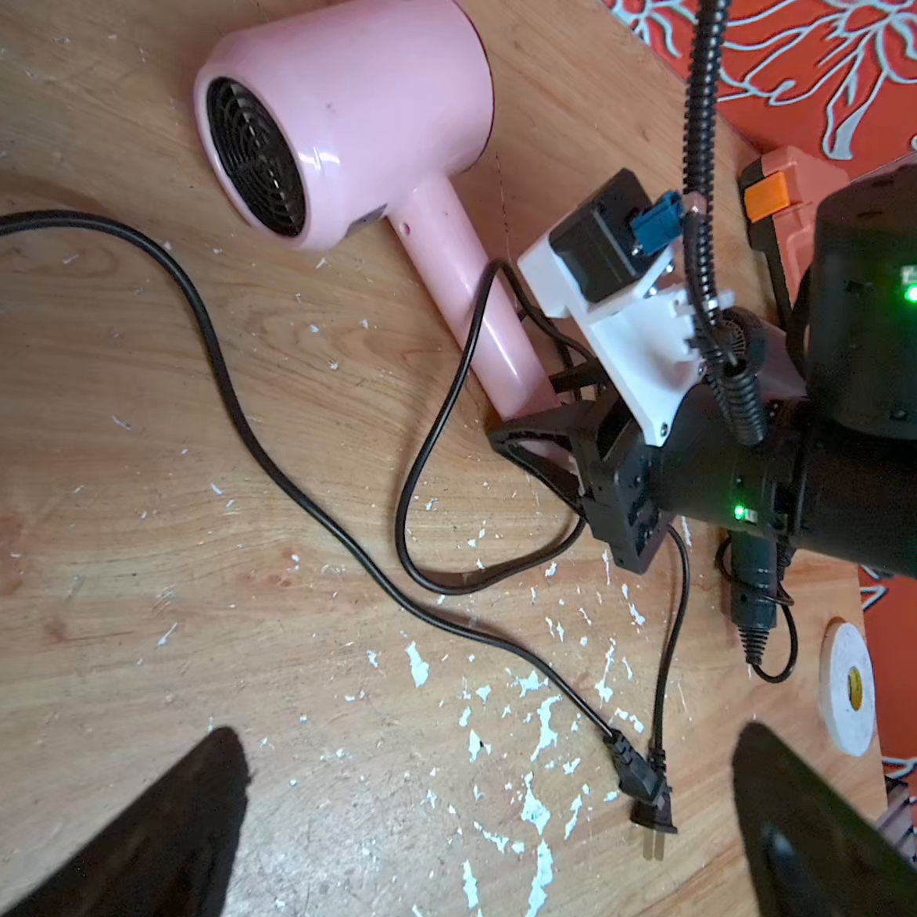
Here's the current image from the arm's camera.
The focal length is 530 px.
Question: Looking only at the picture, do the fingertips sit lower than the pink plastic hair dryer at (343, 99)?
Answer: yes

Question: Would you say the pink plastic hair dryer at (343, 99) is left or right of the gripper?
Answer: left

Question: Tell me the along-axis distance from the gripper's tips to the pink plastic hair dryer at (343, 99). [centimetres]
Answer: 16.9 centimetres

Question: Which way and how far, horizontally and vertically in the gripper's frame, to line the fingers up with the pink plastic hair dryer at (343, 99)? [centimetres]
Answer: left 5.3 centimetres, up 11.0 centimetres

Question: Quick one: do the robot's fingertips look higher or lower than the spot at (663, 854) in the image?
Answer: higher

